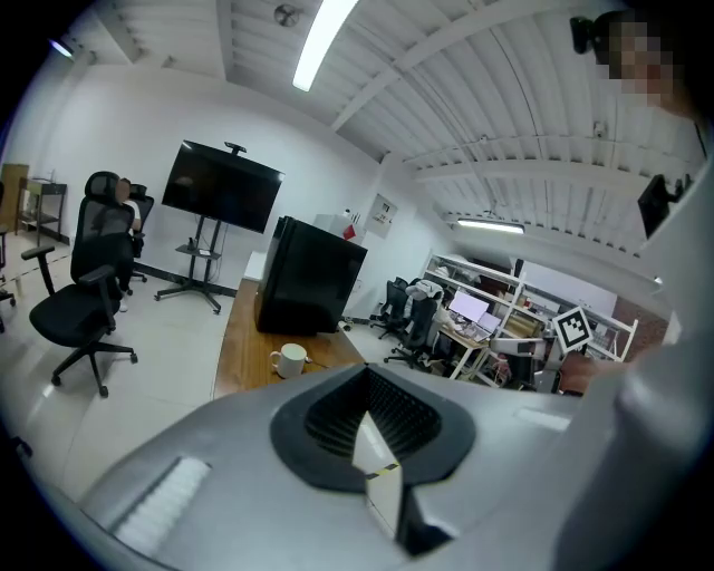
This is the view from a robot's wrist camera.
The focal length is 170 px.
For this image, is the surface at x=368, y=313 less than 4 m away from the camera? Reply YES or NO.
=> YES
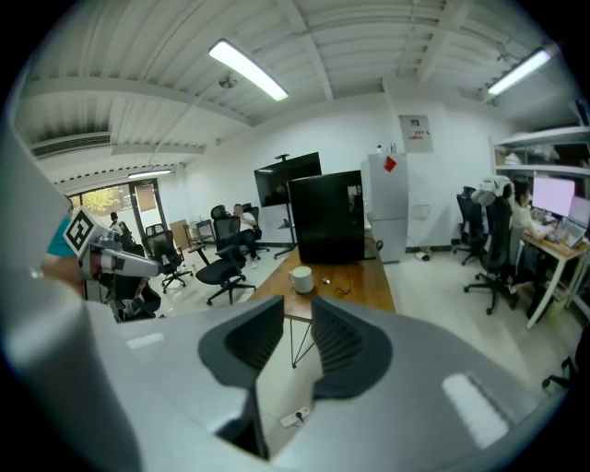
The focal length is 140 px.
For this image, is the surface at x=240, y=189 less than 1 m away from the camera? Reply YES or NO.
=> NO
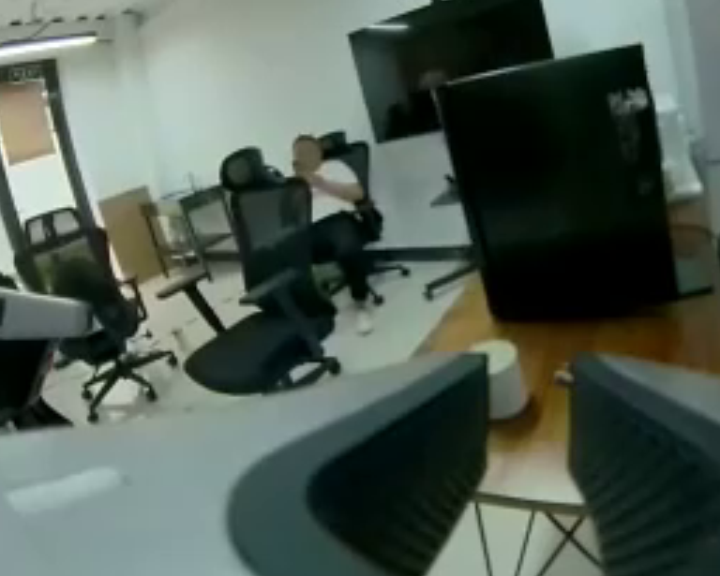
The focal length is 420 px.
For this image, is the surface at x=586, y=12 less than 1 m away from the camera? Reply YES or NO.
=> NO
